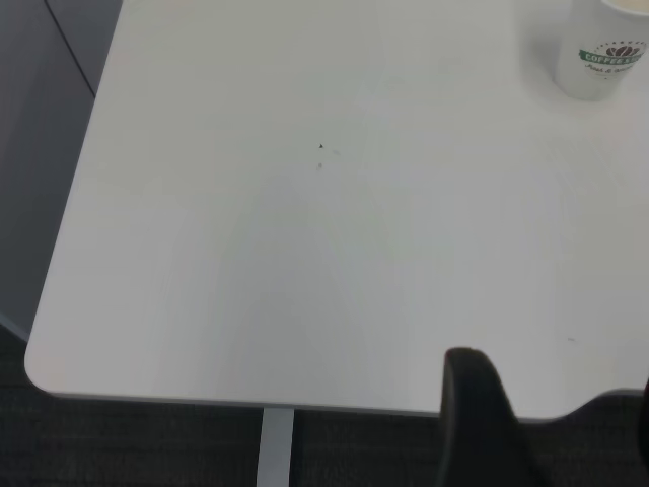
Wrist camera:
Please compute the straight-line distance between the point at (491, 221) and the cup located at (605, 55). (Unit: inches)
6.5
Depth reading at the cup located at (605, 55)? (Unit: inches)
20.5
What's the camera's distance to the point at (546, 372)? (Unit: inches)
18.4
